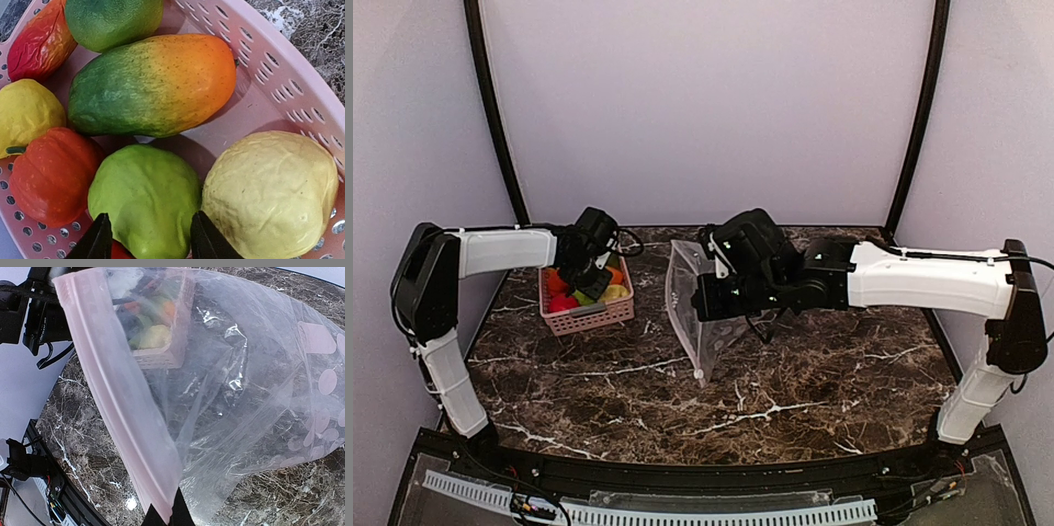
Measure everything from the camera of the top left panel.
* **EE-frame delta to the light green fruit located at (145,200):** Left 0 centimeters / up 1 centimeter / forward 1 centimeter.
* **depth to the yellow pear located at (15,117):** 15 centimeters.
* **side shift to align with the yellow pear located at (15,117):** Left 11 centimeters.
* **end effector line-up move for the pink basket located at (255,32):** Right 4 centimeters / up 8 centimeters.
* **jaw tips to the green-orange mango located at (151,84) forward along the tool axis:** 5 centimeters.
